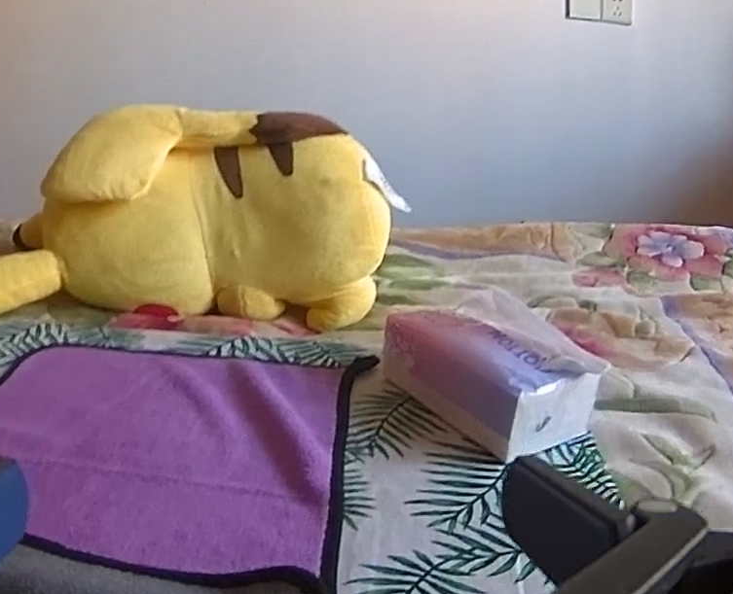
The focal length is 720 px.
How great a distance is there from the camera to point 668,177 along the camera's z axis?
5.616 feet

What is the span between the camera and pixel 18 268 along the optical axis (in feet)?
2.243

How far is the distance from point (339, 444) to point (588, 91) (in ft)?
4.718

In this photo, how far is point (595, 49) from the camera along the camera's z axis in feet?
5.327

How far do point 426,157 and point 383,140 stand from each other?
113mm

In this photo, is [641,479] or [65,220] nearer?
[641,479]

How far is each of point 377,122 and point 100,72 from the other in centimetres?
71.2

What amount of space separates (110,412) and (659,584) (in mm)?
475

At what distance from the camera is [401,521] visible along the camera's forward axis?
1.337 feet

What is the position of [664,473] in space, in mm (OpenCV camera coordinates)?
(224, 129, 492)

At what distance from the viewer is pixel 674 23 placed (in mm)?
1588

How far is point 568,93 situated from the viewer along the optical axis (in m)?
1.664

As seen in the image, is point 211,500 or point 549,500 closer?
point 549,500

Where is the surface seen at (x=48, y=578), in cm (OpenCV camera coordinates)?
(-15.0, 13.7, 30.4)

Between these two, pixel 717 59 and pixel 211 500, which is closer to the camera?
pixel 211 500

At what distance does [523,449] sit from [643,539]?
0.407 metres

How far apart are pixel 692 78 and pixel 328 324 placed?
53.47 inches

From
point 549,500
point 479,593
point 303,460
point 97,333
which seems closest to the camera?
point 549,500

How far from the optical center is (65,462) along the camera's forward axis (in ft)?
1.392

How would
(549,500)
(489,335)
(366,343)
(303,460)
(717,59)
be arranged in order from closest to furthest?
(549,500)
(303,460)
(489,335)
(366,343)
(717,59)

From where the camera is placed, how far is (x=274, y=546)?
371mm

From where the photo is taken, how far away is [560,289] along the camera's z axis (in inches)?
34.03

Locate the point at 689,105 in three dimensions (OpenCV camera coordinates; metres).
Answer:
(0.827, -0.474, 1.649)
